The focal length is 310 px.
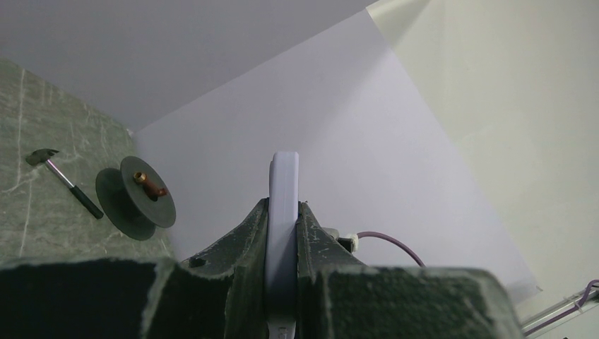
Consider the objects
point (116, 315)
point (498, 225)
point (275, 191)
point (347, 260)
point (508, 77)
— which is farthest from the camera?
point (508, 77)

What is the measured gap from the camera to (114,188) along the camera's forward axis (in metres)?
0.723

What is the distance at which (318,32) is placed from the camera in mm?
1006

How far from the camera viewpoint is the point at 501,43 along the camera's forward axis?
39.54 inches

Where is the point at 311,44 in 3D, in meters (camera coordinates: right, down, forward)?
(0.044, -0.421, 1.007)

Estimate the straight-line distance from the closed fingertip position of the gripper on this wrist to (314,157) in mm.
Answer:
787

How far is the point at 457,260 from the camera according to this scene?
85.9 centimetres

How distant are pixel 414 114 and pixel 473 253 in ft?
1.458

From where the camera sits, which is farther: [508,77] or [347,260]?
[508,77]

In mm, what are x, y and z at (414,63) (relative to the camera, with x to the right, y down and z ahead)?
(384, -357, 1002)

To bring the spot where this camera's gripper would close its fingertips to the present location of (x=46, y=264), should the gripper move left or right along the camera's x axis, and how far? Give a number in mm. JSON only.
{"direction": "left", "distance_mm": 23}

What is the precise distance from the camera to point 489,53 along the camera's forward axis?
1000 mm

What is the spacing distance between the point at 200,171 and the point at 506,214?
937 mm

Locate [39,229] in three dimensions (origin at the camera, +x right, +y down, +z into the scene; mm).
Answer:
(-413, 92, 480)

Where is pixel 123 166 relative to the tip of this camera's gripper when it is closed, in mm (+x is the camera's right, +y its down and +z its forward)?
(-390, -29, 534)

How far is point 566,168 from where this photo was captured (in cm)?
92.4

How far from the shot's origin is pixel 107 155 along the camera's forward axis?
775 mm

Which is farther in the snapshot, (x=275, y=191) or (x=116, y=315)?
(x=275, y=191)

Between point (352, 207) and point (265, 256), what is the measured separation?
2.666 ft

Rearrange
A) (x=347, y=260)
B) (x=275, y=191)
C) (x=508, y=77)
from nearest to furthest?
(x=347, y=260) < (x=275, y=191) < (x=508, y=77)

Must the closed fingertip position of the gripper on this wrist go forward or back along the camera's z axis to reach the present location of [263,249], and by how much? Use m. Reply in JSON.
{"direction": "back", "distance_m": 0.048}

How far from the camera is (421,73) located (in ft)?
3.263

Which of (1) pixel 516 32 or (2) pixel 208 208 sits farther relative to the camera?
(1) pixel 516 32

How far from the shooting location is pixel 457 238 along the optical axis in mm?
871

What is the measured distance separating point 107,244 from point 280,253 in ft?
2.088

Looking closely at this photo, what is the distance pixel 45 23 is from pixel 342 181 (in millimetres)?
770

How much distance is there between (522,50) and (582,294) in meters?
0.748
